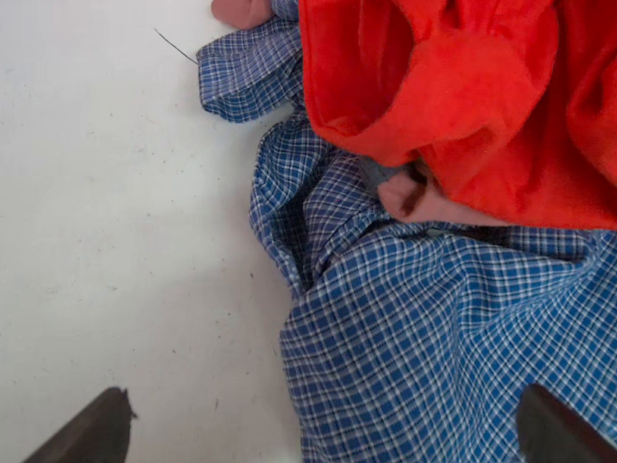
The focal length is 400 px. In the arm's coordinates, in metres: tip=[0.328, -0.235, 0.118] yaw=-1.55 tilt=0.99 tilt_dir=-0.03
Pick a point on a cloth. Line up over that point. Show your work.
Cloth: at (574, 3)
Going straight down, the gripper lands at: (302, 421)
Error right in the image ~ 0.092 m
Error up in the image ~ 0.120 m
Image right, in the arm's axes = (cos(yaw), sin(yaw)) = (cos(-1.55), sin(-1.55)) = (0.021, -1.000)
Image up, in the arm's axes = (-sin(yaw), cos(yaw)) = (1.000, 0.021)
Move = error right * image right + error up * image up = 0.092 * (0.021, -1.000) + 0.120 * (1.000, 0.021) = (0.122, -0.089) m
Target = tip + move = (0.328, -0.235) + (0.122, -0.089) = (0.450, -0.324) m
Length of the move = sqrt(0.122**2 + (-0.089)**2) = 0.151 m
Already lined up (within 0.02 m)? 0.151 >= 0.02, so no
